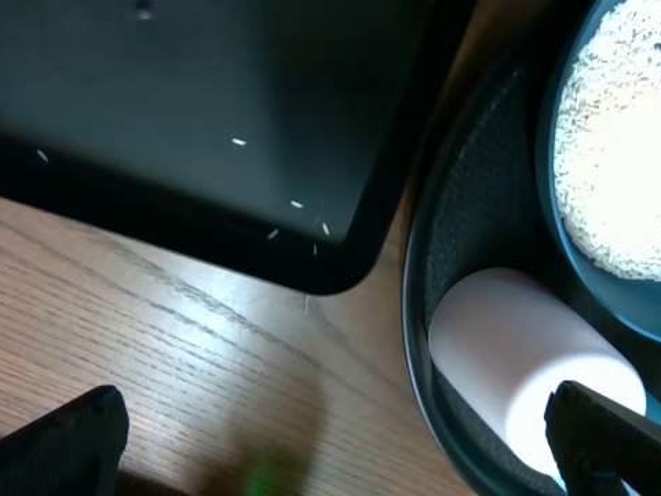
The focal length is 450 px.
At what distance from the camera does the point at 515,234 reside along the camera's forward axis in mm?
239

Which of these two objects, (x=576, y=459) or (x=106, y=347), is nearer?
(x=576, y=459)

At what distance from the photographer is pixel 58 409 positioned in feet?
0.257

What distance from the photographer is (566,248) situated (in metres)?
0.193

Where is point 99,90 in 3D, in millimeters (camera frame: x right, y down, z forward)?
(-109, -75, 213)

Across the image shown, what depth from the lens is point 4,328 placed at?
241 mm

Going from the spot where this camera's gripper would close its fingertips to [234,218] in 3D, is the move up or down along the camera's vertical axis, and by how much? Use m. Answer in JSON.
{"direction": "up", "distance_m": 0.049}

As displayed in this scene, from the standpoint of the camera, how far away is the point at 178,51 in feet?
0.689

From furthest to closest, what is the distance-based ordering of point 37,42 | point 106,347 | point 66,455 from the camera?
point 106,347 > point 37,42 > point 66,455

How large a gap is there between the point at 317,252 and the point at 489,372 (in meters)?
0.101

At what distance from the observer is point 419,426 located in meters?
0.268

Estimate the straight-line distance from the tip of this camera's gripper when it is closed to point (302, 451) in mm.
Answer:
195

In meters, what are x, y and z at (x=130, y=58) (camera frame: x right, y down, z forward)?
(-0.094, -0.089, 0.210)

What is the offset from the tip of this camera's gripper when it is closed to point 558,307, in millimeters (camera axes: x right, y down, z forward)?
(103, -6, 107)

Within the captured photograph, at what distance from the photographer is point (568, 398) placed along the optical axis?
0.088 meters

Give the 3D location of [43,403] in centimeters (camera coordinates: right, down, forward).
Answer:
(-16.1, 8.7, 25.2)

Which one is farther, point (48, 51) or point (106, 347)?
point (106, 347)

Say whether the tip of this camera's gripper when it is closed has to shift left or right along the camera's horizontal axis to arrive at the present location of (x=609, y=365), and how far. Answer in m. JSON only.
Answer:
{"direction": "right", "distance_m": 0.105}

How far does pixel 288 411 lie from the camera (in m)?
0.261

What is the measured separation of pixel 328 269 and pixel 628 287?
0.159 metres

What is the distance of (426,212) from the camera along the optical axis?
22.3 centimetres

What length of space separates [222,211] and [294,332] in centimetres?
7.7

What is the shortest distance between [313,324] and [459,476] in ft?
0.457

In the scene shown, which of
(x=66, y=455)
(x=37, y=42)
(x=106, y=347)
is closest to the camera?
(x=66, y=455)

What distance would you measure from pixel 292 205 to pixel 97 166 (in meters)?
0.098

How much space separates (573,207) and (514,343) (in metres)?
0.090
